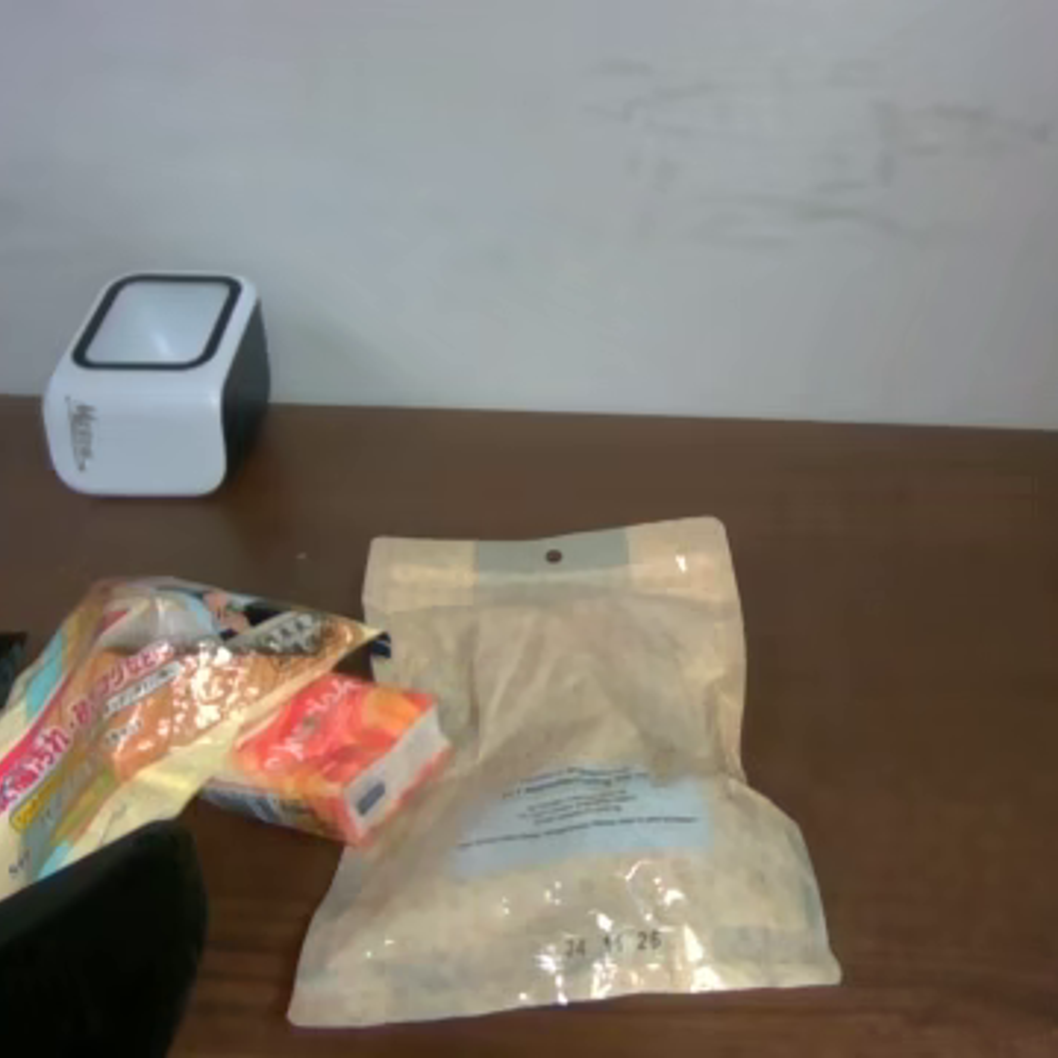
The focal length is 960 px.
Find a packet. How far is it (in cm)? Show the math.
Pixel: (324, 768)
Endpoints: (272, 821), (400, 692)
Apparent size = sqrt((400 - 272)**2 + (821 - 692)**2) = 182 px
Real size ~ 5.5 cm
Distance from the camera = focal length * real size / apparent size = 960 * 5.5 / 182 = 29.0 cm
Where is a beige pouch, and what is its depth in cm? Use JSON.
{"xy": [586, 871], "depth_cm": 26.4}
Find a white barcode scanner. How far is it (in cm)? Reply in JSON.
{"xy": [154, 407], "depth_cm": 48.5}
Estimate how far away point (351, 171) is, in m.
0.563
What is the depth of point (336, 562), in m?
0.461
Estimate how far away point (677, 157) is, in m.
0.561
